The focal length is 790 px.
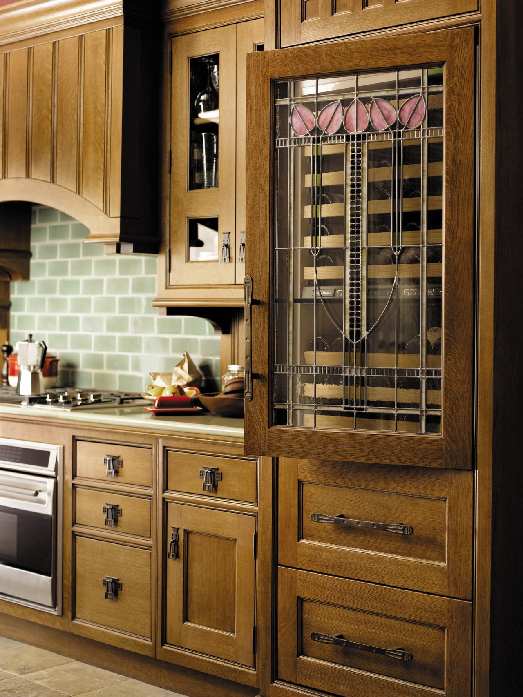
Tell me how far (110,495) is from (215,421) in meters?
0.51

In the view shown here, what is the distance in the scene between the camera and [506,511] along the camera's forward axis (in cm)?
212

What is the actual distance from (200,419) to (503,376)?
46.6 inches

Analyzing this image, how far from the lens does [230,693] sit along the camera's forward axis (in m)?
2.66

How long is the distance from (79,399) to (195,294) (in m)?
0.73

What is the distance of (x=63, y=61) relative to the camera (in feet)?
11.0

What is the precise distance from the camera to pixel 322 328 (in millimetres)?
2283

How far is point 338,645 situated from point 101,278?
7.19 ft

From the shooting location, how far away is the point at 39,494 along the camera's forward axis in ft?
10.2

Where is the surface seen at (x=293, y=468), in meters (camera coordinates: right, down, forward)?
(0.10, 0.37, 2.41)

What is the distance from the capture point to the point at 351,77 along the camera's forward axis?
86.7 inches

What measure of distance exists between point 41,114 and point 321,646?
2.47 metres

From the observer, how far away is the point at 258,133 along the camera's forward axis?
2.26m

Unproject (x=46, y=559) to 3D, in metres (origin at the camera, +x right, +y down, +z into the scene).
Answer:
(-0.84, 0.82, 3.07)

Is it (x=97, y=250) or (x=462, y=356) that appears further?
(x=97, y=250)

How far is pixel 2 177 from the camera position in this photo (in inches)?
141

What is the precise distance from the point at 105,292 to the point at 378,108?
6.60 ft

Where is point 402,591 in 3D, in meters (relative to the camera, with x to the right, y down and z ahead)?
(0.40, 0.68, 2.22)

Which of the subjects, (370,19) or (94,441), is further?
(94,441)

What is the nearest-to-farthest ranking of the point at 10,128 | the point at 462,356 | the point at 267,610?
the point at 462,356
the point at 267,610
the point at 10,128

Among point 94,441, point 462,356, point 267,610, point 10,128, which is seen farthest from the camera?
point 10,128

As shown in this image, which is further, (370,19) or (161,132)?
(161,132)

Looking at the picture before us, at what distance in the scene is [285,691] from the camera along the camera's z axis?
2424mm
